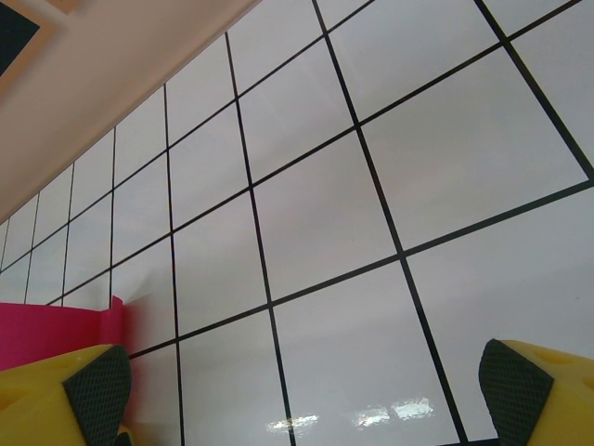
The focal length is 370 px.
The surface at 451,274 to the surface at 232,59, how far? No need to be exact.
30 centimeters
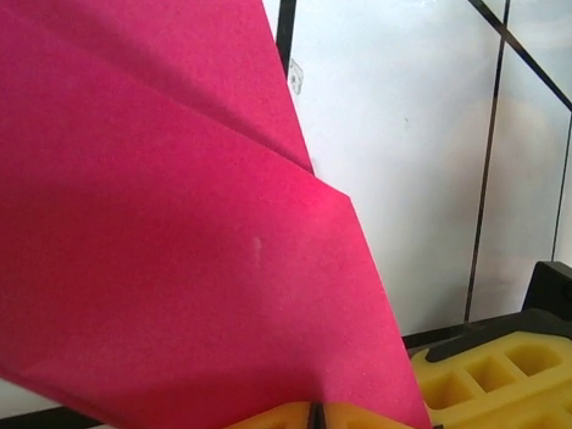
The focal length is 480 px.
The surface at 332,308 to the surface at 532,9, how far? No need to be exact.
15 centimeters
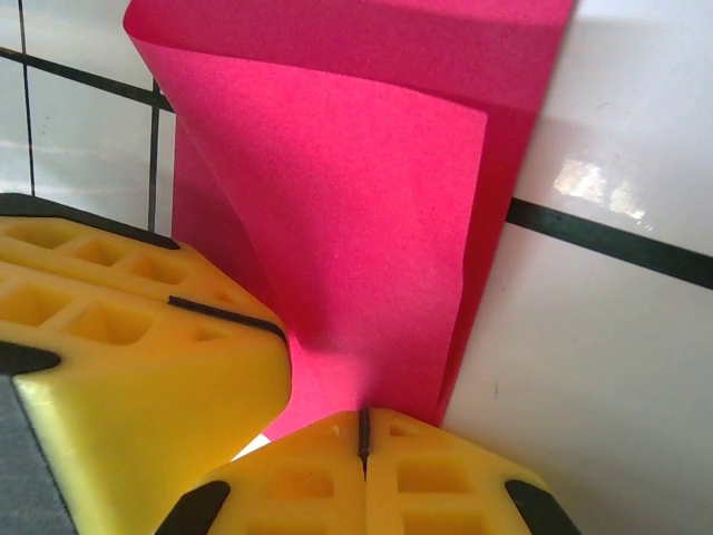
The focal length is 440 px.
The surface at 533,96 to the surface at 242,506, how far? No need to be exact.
7 centimeters
